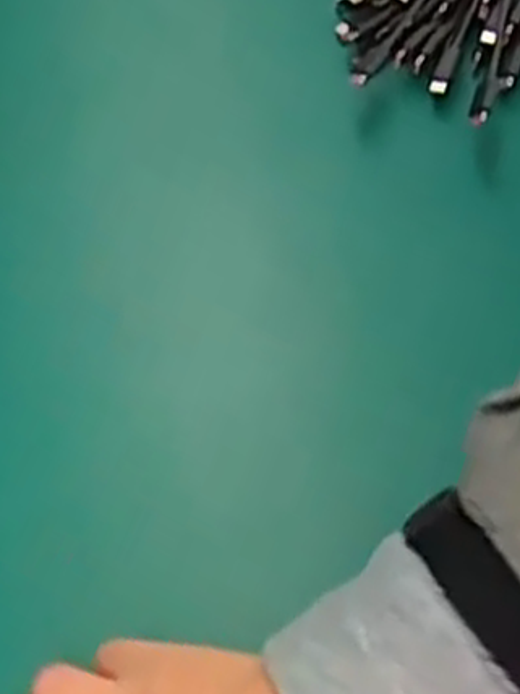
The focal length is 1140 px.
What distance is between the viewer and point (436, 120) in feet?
1.901

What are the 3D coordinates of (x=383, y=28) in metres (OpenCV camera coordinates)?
(0.065, -0.167, 0.592)

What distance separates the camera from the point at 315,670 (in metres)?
0.357

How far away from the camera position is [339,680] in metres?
0.352

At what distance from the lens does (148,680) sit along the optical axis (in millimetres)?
401

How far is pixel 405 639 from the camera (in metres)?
0.348

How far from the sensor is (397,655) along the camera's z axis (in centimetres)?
34.8

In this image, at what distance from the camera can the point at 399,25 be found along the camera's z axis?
592 millimetres

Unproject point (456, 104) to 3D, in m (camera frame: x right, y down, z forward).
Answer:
(0.099, -0.123, 0.576)

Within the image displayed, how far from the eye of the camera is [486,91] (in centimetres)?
55.1

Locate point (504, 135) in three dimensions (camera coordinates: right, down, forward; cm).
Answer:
(12.4, -10.8, 58.2)

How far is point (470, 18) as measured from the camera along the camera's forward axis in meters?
0.583
